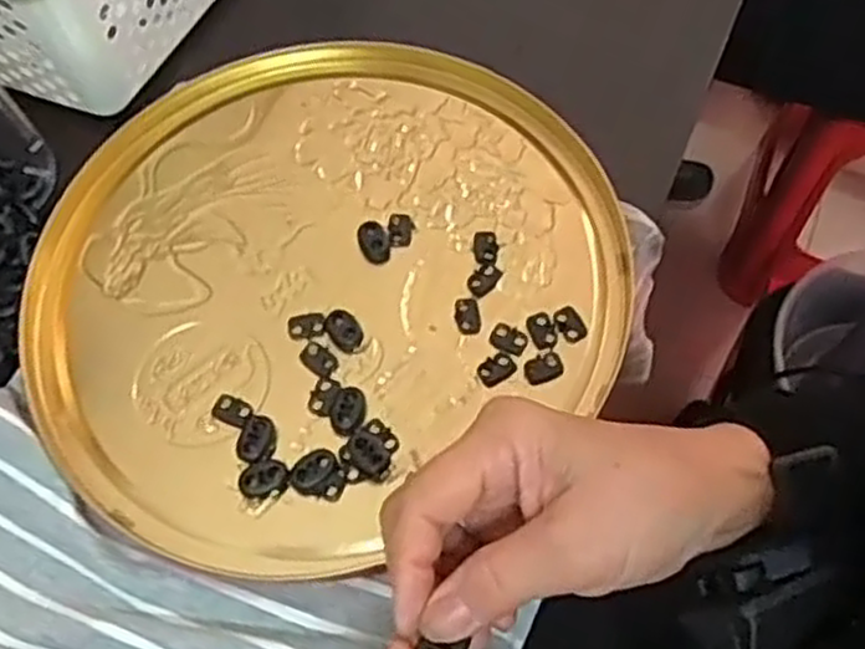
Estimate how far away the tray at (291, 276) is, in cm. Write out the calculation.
Opposite edges: (19, 308), (631, 308)
Physical size ≈ 31.6 cm
Apparent size = 631 − 19 = 612 px
Focal length ≈ 900 px
Distance from the camera = focal length × physical size ÷ apparent size = 900 × 31.6 ÷ 612 = 46.5 cm
